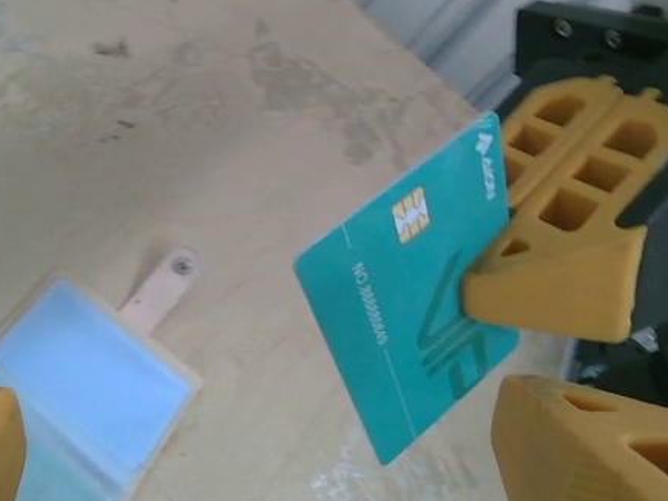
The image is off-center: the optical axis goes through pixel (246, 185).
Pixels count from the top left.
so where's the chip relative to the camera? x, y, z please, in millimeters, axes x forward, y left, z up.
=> (125, -35, -7)
